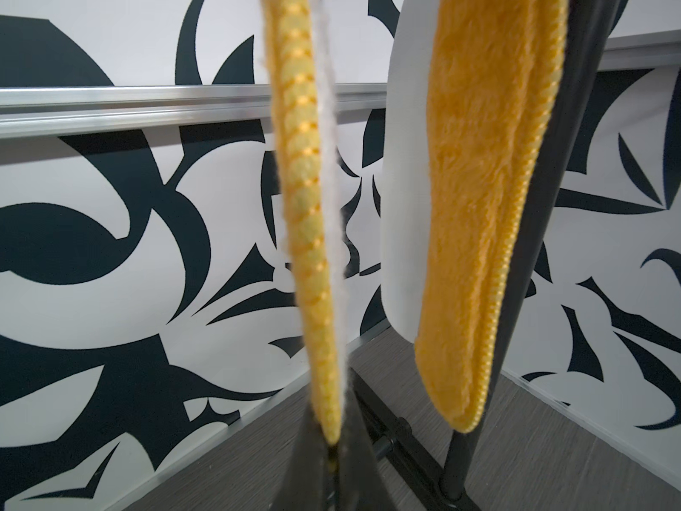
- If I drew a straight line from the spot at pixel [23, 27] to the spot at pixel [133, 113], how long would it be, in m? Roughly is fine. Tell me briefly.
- About 0.08 metres.
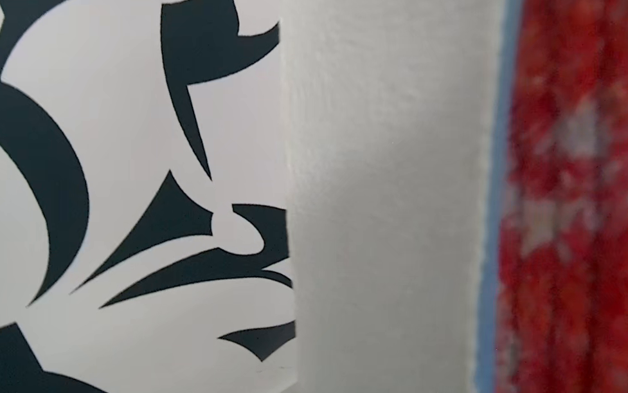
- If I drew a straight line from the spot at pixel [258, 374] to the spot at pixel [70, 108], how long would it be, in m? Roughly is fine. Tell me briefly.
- About 0.29 metres.
